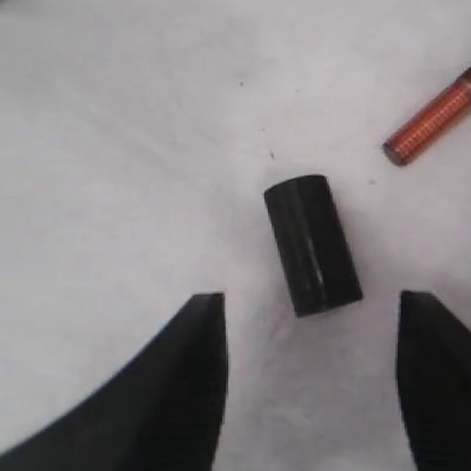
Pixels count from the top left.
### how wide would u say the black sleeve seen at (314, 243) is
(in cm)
~1.8 centimeters

